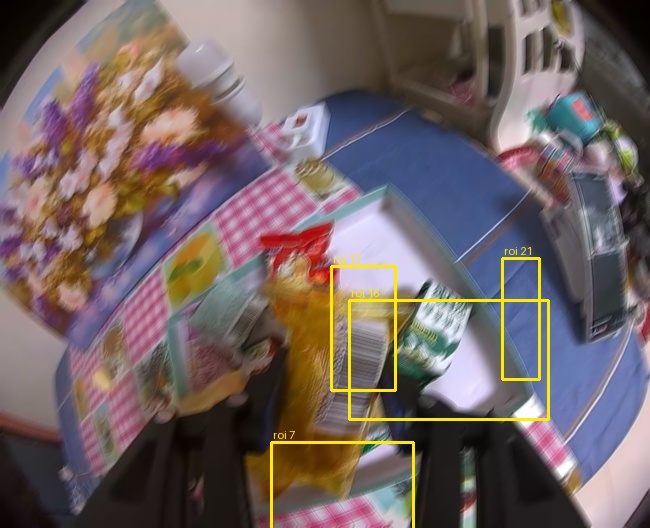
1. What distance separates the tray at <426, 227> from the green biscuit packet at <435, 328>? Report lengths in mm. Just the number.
90
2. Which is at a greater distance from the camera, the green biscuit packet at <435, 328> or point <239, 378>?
point <239, 378>
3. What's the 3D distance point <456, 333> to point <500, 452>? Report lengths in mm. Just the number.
121
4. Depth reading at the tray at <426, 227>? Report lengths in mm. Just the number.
199
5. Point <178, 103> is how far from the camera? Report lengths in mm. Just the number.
212
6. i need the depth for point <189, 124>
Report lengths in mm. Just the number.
238
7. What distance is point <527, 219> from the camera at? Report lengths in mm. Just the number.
199
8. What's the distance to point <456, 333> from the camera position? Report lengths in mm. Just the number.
158
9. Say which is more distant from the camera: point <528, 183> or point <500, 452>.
point <528, 183>
